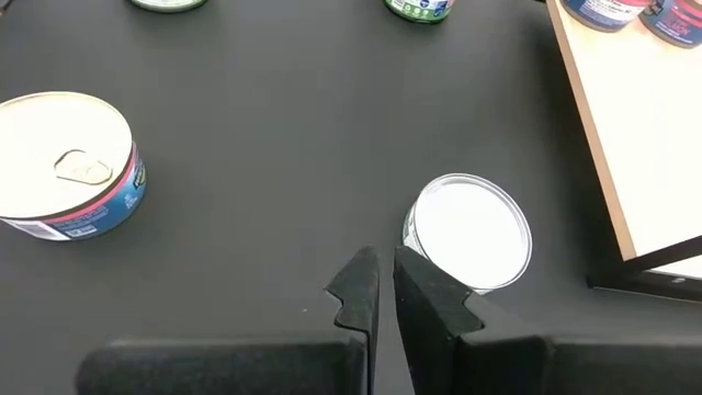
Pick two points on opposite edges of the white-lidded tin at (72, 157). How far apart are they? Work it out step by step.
Physical size ≈ 9.0 cm
Edge pixels: (72, 92), (72, 239)
Size in the image = 239 - 92 = 147 px
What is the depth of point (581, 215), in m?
0.312
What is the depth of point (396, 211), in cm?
27.6
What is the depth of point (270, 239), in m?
0.245
